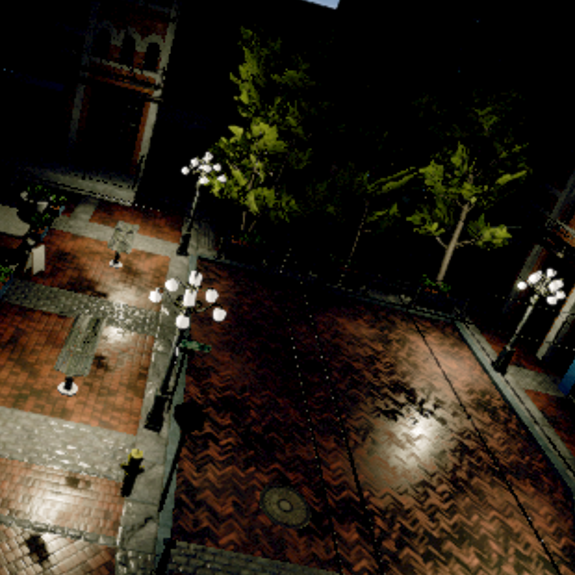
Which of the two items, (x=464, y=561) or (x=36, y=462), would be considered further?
(x=464, y=561)

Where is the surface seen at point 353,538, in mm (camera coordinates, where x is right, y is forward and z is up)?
(1141, 12008, -4721)

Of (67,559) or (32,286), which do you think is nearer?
(67,559)

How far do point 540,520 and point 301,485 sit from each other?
18.7ft

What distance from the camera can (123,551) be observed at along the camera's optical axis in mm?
9753

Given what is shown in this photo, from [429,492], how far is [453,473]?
1185 mm

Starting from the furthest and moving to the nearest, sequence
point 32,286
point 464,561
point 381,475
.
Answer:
1. point 32,286
2. point 381,475
3. point 464,561

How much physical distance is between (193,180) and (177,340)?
16.6 metres

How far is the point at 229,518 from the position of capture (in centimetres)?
1133

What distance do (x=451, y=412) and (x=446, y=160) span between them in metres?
8.22

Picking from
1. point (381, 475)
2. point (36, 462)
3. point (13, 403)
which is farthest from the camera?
point (381, 475)

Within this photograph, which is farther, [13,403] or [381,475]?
[381,475]

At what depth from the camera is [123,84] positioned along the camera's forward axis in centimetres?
2267

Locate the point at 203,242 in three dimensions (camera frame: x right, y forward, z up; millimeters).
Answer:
(-3259, 21753, 1776)

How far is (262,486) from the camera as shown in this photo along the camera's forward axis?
12.3 m

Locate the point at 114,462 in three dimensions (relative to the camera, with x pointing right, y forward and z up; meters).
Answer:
(-3.37, 11.26, -3.28)

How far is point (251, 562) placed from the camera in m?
10.7

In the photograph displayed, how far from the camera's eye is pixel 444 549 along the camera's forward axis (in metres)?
12.6

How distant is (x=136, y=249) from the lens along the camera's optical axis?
19.5 meters

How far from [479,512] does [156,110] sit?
17.9 metres

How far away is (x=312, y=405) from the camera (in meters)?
15.4

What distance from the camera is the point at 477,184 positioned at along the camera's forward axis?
70.4 feet

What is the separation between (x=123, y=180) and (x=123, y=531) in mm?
15297
